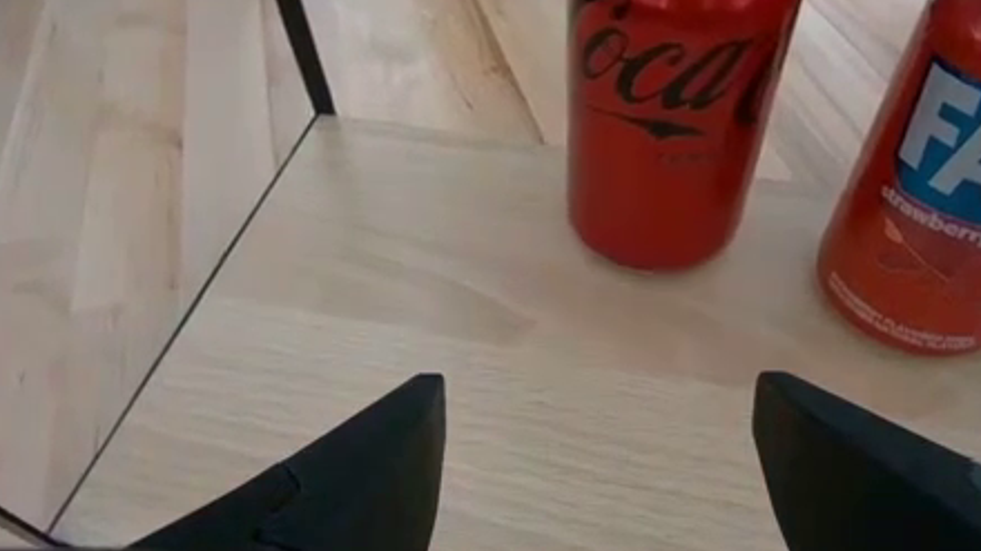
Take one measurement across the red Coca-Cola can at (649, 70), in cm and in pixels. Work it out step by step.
Real size ≈ 6.1 cm
Edges: (569, 70), (779, 70)
Apparent size = 779 - 569 = 210 px
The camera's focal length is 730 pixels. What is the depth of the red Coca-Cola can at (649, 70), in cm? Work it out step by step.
Depth = focal length × real size / apparent size = 730 × 6.1 / 210 = 21.2 cm
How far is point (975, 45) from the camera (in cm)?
16.8
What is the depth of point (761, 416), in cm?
10.5
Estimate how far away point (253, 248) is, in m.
0.274
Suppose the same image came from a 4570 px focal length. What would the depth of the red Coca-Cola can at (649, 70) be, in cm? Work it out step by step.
Depth = focal length × real size / apparent size = 4570 × 6.1 / 210 = 132.7 cm
